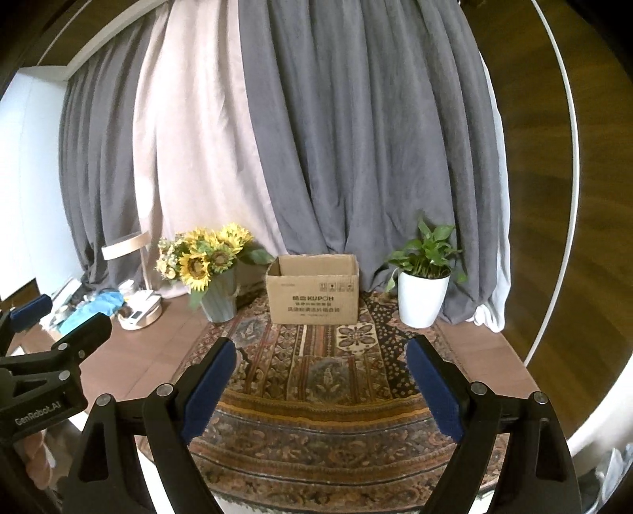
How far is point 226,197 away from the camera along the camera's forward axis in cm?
67.0

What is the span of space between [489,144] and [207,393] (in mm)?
667

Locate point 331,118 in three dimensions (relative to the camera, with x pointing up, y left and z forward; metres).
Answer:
(0.418, -0.032, 0.574)

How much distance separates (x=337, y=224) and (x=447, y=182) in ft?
1.081

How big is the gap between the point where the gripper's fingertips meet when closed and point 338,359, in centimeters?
42.7

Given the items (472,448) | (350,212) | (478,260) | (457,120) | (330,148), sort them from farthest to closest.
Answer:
(350,212) > (330,148) > (478,260) > (457,120) > (472,448)

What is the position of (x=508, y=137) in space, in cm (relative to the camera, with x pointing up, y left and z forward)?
(35.5, -49.7, 42.3)

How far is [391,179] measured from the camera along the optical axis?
0.644 metres

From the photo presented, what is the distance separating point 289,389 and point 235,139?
2.192ft

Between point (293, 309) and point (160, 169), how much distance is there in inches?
24.88

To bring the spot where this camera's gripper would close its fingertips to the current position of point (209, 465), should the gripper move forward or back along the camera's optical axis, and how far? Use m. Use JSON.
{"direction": "forward", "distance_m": 0.142}

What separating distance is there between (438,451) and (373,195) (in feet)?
1.936

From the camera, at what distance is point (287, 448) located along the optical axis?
1.040 ft

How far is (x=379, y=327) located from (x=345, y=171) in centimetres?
43.5

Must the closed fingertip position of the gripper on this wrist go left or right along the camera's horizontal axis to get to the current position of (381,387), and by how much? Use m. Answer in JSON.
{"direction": "right", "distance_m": 0.122}

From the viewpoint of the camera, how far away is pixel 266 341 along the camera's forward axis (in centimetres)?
59.3

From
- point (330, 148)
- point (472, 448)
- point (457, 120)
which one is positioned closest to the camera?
point (472, 448)

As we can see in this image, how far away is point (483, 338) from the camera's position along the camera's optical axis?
0.532 metres

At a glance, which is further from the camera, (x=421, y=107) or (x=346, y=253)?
(x=346, y=253)

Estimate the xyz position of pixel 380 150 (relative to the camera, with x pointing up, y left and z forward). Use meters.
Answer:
(0.331, -0.165, 0.596)

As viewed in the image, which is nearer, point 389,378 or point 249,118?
point 389,378

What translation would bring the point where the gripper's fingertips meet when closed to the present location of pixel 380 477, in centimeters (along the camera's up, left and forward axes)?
(-27.3, -8.9, 13.2)

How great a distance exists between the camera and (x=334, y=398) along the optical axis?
42.2 centimetres

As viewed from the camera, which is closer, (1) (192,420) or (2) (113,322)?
(1) (192,420)

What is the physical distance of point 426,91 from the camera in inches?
17.50

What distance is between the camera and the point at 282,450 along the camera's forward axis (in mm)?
315

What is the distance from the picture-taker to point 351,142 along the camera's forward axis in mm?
559
